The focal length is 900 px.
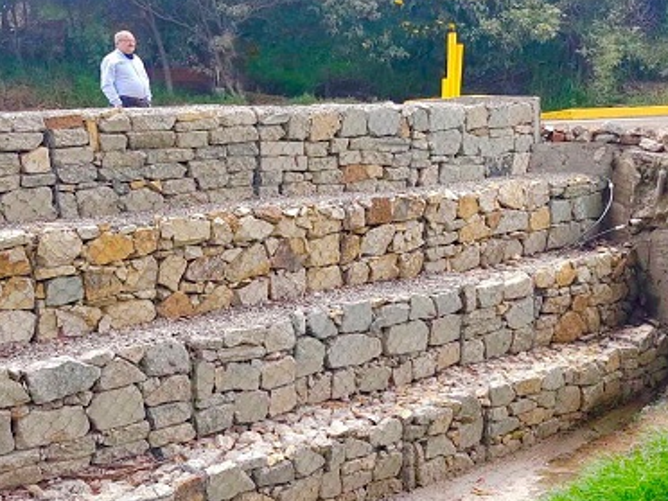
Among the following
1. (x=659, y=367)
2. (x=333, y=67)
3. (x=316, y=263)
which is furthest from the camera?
(x=333, y=67)

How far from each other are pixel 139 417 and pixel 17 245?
1.54 m

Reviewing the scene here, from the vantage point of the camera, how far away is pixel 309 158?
28.4ft

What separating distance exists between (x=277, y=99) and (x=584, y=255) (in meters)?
8.63

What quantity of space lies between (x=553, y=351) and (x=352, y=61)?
30.9 feet

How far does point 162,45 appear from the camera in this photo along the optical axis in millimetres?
15940

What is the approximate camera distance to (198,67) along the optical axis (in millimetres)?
16328

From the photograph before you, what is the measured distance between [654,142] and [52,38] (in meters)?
11.0

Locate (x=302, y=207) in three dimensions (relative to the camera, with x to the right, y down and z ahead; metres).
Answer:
(-0.28, -0.38, 8.03)

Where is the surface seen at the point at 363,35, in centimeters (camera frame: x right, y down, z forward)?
(53, -382, 1603)

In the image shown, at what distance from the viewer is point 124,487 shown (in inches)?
251

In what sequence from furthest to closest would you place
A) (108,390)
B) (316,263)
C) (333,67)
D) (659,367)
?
1. (333,67)
2. (659,367)
3. (316,263)
4. (108,390)

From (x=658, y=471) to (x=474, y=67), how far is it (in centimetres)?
1241

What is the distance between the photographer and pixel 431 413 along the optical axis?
7761 mm

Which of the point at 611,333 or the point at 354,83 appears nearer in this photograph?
the point at 611,333

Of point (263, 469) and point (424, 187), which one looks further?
point (424, 187)

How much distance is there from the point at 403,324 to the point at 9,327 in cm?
334

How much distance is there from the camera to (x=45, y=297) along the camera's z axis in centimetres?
674

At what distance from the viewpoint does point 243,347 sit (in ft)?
23.4

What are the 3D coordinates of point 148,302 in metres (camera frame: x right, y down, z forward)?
(-1.48, 0.42, 7.22)

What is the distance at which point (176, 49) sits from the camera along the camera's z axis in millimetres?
16205

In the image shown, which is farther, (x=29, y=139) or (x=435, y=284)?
(x=435, y=284)

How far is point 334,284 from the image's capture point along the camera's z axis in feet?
27.3
